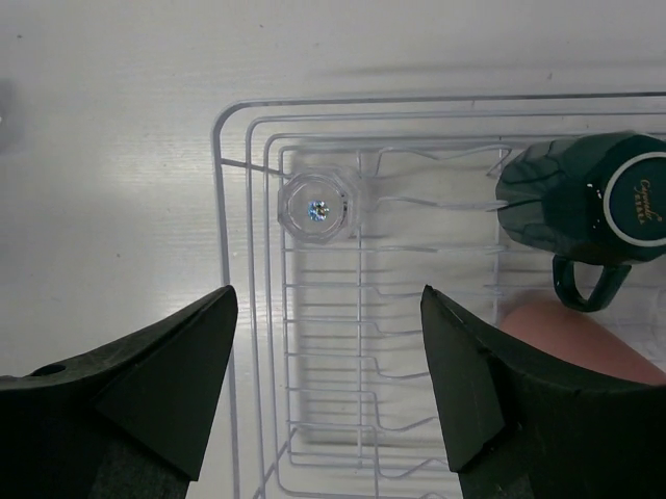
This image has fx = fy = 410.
How far away does the dish rack @ (250,312) sit from the point where this was shot?
Options: 36 centimeters | 19 centimeters

36 centimeters

How far off is the surface at (284,31) from the dish rack @ (250,312)?
Options: 24 centimeters | 36 centimeters

24 centimeters

Next: the surface at (137,469) or the surface at (539,257), which is closer to the camera?
Options: the surface at (137,469) | the surface at (539,257)

the surface at (137,469)

depth from camera for the surface at (284,31)
Options: 102 centimeters | 33 centimeters | 19 centimeters | 58 centimeters

33 centimeters

Can you tell how far the surface at (213,61) is from the camera?
Options: 34 centimeters | 16 centimeters | 8 centimeters | 70 centimeters

34 centimeters

Please estimate how far the surface at (245,79) lies from the surface at (539,257).
Options: 45 centimeters | 28 centimeters

28 centimeters

what depth is the surface at (326,72) at
Options: 17 centimeters | 9 centimeters | 33 centimeters | 5 centimeters

33 centimeters

Please identify which of the surface at (489,455) and the surface at (245,79) is nearest the camera.
Options: the surface at (245,79) | the surface at (489,455)

the surface at (489,455)

